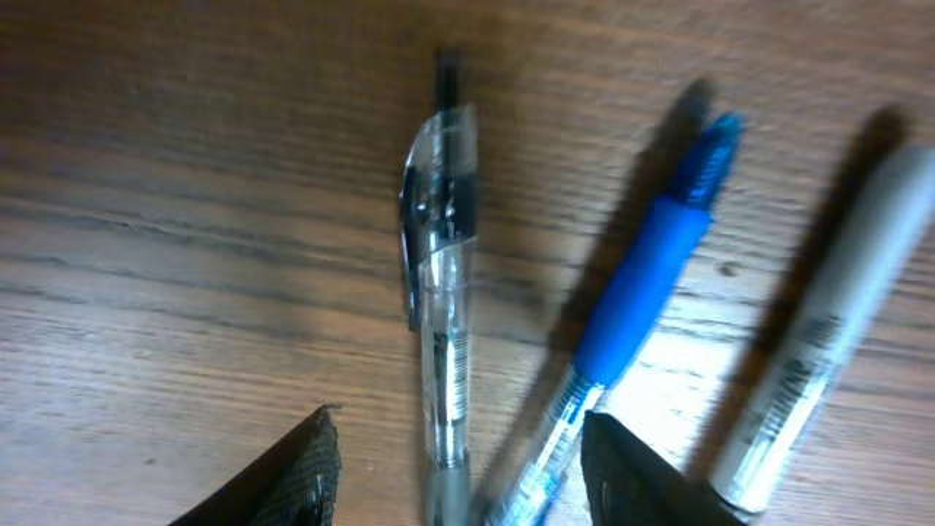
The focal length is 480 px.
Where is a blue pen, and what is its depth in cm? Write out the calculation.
Location: (680, 218)
Edge pixels: (596, 310), (644, 337)
Size in pixels = √((644 - 596)² + (337 - 310)²) = 55 px
Physical size ≈ 1.1 cm
Depth = focal length × physical size / size in pixels = 480 × 1.1 / 55 = 9.6 cm
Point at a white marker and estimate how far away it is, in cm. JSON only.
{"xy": [887, 218], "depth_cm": 8.9}
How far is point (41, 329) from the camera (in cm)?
11.0
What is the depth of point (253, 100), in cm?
9.0
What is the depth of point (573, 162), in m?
0.094
